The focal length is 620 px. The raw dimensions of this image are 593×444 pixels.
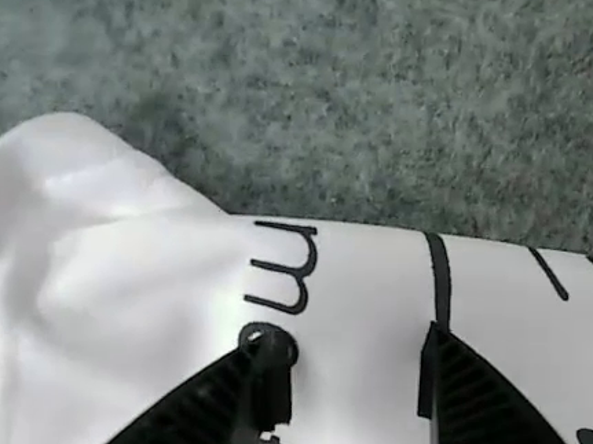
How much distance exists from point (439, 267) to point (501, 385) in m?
0.03

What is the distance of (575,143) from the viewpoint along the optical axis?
0.14 meters

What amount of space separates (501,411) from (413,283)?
34mm

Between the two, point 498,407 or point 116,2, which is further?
point 116,2

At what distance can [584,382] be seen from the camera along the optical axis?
132 mm

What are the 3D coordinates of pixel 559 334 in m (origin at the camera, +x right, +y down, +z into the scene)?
(0.056, 0.024, 0.131)

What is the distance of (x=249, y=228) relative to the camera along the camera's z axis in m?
0.12

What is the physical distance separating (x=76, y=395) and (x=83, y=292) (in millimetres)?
21

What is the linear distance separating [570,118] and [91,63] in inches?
4.05

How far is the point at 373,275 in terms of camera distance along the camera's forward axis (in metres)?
0.13

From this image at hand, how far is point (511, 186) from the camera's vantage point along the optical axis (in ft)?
0.46

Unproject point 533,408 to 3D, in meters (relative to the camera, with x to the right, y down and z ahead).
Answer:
(0.039, 0.031, 0.101)

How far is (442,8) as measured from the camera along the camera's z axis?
0.13 m

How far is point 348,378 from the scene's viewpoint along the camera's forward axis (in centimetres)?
12.9

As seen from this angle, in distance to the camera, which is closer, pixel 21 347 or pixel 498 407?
pixel 498 407

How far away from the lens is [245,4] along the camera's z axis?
13.1cm

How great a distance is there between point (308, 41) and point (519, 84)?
47 millimetres

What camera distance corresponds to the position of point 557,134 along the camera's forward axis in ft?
0.45

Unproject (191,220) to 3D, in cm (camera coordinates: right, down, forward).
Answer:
(-2.0, 0.0, 12.3)

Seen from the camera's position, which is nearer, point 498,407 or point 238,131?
point 498,407

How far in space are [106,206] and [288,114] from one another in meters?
0.04
